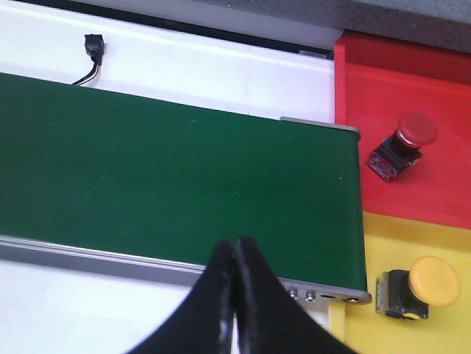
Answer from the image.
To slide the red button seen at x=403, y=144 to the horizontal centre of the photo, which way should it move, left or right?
left
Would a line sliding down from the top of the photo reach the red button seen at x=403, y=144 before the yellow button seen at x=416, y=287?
yes
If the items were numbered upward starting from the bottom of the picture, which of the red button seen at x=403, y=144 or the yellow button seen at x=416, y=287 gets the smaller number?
the yellow button
